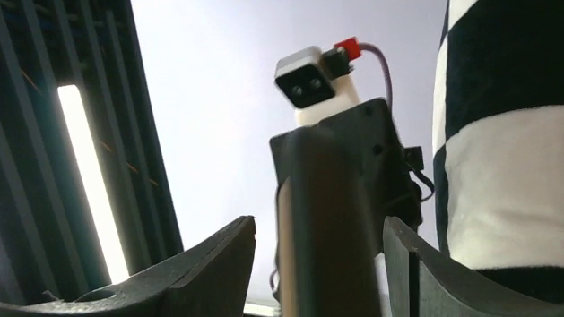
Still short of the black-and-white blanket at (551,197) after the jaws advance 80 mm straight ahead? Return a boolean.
true
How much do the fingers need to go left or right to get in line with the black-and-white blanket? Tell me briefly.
From here, 187 mm to the right.
